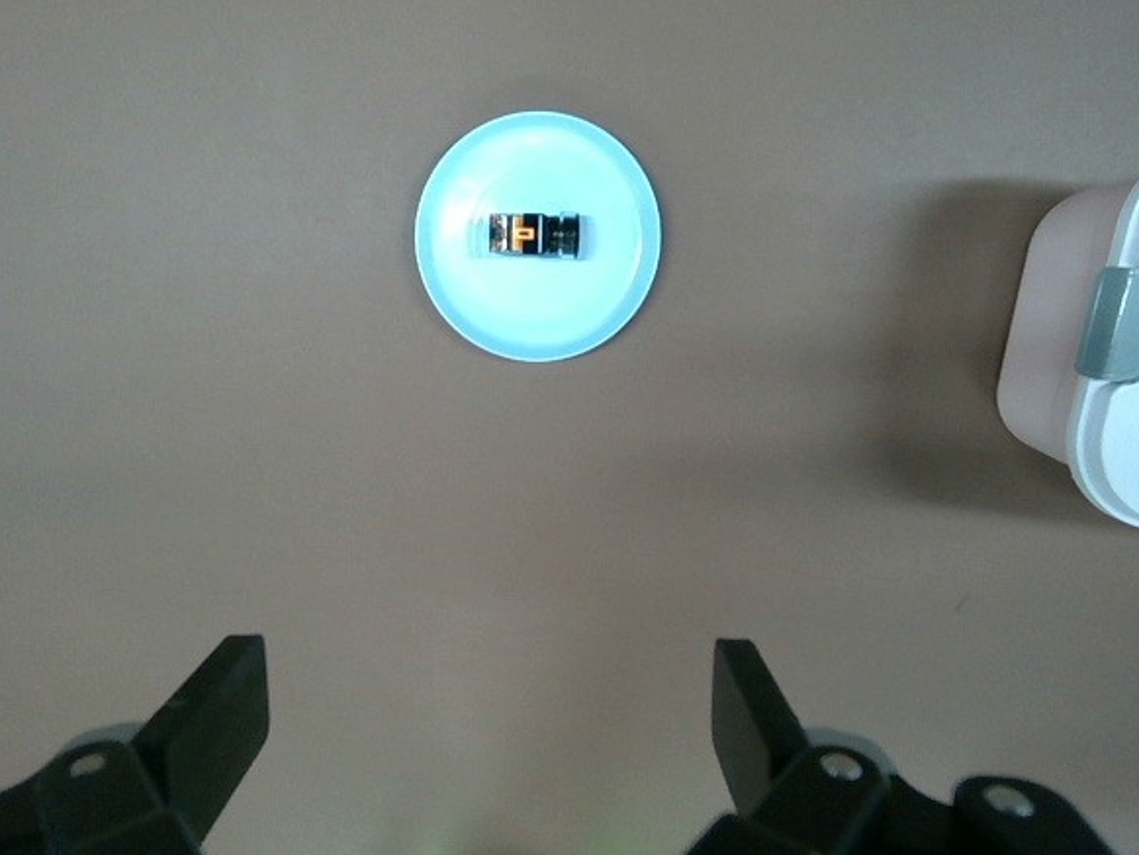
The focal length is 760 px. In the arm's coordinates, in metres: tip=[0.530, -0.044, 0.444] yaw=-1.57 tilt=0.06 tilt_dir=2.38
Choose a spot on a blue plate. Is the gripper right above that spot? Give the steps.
Blue plate: pixel (529, 308)
Spot straight below the gripper: (550, 397)
Gap right in the image: about -0.015 m
Gap up in the image: about 0.071 m
Image right, in the arm's axes = (cos(yaw), sin(yaw)) = (cos(-1.57), sin(-1.57)) = (0.001, -1.000)
Image up, in the arm's axes = (-sin(yaw), cos(yaw)) = (1.000, 0.001)
Move = gap right * image right + gap up * image up = -0.015 * (0.001, -1.000) + 0.071 * (1.000, 0.001) = (0.071, 0.015) m
New position = tip + move = (0.530, -0.044) + (0.071, 0.015) = (0.601, -0.029) m
Length of the move = sqrt(0.071^2 + 0.015^2) = 0.073 m
Lined up (within 0.02 m)? 0.073 >= 0.02, so no
